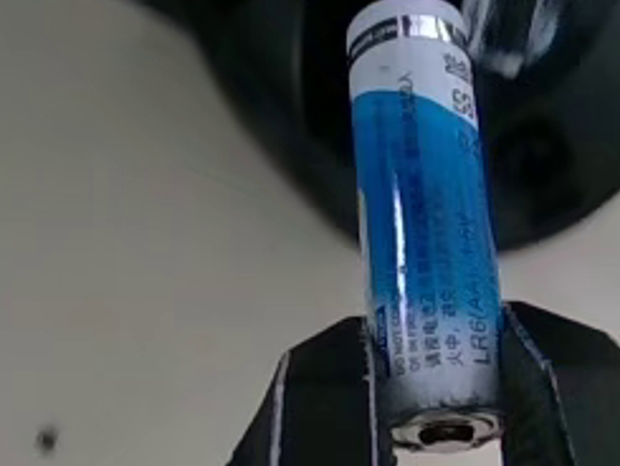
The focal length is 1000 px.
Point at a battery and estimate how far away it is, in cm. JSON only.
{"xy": [418, 148], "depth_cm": 10.1}
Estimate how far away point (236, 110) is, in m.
0.13
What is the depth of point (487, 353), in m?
0.09
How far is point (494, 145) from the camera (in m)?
0.12
